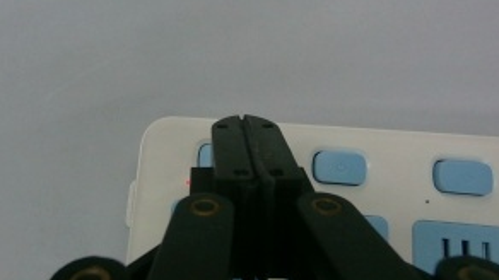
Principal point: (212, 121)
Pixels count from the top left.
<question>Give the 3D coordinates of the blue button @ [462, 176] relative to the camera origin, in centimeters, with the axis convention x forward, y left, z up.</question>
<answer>(12.6, -8.6, -1.9)</answer>
